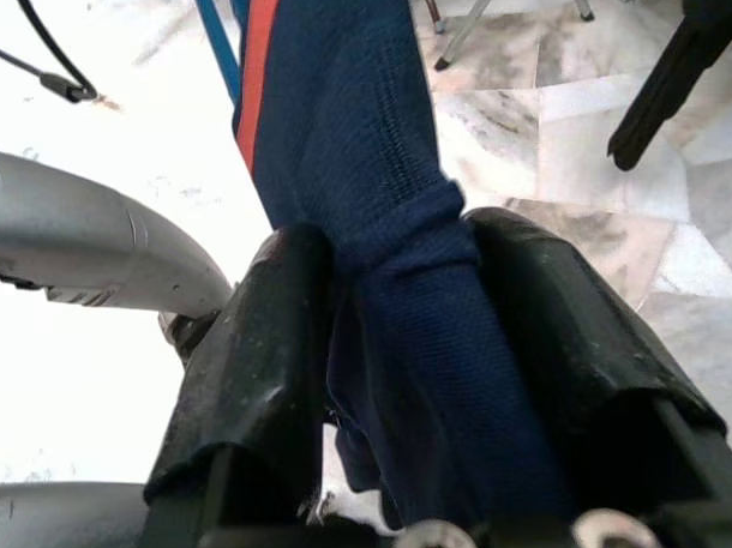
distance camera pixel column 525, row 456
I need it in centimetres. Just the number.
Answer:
6.2
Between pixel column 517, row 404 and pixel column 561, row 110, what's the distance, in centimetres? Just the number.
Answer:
120.1
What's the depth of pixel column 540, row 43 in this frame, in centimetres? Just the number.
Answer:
123.1
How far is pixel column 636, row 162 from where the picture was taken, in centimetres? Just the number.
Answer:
95.4
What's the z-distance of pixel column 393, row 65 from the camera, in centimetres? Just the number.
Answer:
7.4
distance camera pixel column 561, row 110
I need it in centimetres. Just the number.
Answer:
111.4
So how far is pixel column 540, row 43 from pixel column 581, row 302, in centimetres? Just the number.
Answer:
137.5
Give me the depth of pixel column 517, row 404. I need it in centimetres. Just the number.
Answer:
6.3
